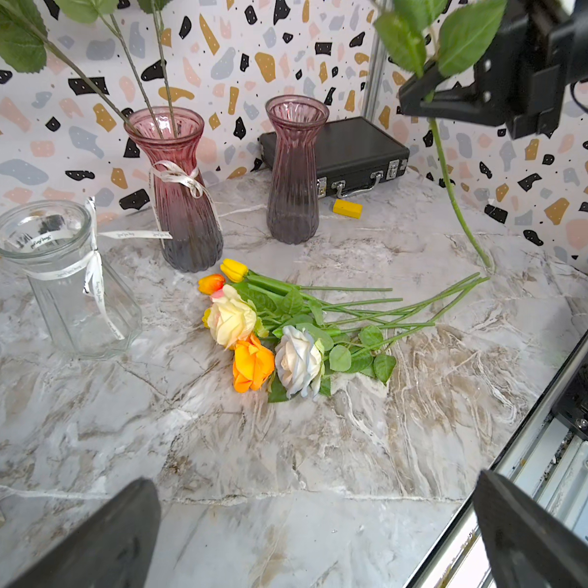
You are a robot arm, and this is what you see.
| end effector lateral offset to the orange bloom at x=252, y=370 | 8 cm left |
| forward gap from the gripper tips along the gripper's pointing direction to the orange bloom at x=252, y=370 | 28 cm |
